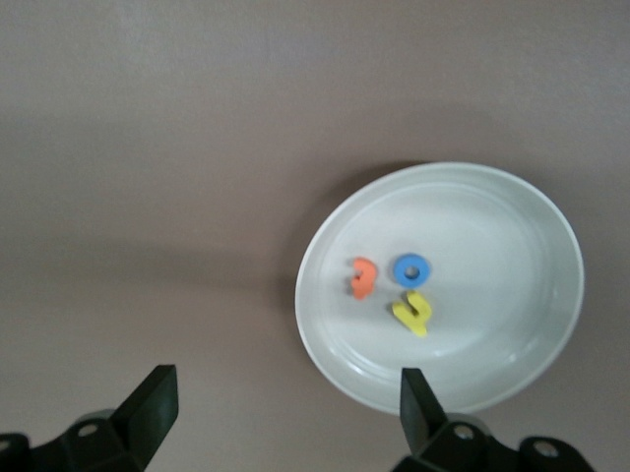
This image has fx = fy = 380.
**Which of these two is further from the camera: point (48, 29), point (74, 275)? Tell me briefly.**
For point (48, 29) versus point (74, 275), the deeper object is point (74, 275).

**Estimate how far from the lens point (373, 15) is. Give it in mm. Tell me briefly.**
From the viewpoint of this photo, point (373, 15) is 234 mm away.

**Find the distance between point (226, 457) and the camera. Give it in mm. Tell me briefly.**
The depth of point (226, 457) is 357 mm.

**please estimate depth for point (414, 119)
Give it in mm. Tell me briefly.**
In this image, the depth of point (414, 119) is roughly 253 mm.

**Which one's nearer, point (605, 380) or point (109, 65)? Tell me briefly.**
Depth-wise, of point (605, 380) and point (109, 65), the nearer is point (109, 65).

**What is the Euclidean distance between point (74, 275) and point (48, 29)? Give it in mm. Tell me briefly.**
distance from point (74, 275) to point (48, 29) is roughly 176 mm

